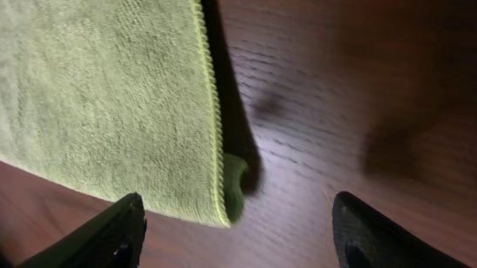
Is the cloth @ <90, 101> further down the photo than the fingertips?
No.

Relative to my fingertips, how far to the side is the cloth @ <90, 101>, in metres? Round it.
It comes to 0.08 metres to the left.

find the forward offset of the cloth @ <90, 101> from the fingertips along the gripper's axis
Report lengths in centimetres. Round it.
Around 8 centimetres forward.

